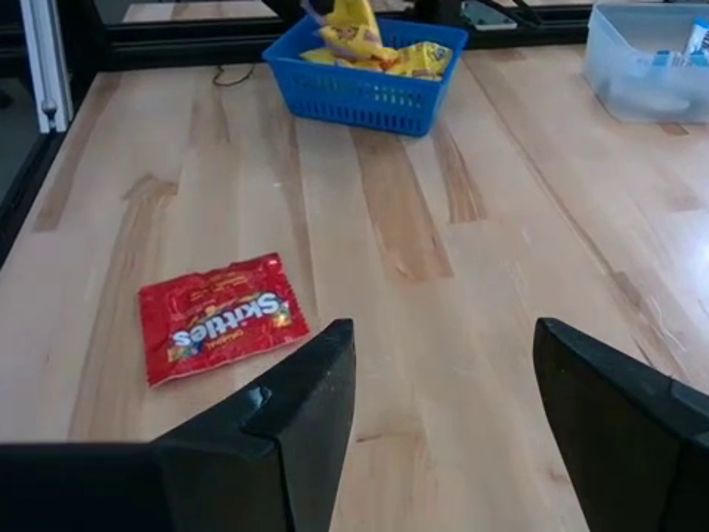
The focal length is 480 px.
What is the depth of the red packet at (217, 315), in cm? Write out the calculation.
True size ≈ 8.2 cm
Edge pixels: (144, 337), (292, 294)
Size in pixels = sqrt((292 - 144)^2 + (337 - 294)^2) = 154 px
Depth = focal length * true size / size in pixels = 480 * 8.2 / 154 = 25.6 cm
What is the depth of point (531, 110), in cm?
45.5
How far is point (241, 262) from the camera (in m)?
0.301
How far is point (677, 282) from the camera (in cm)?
30.8
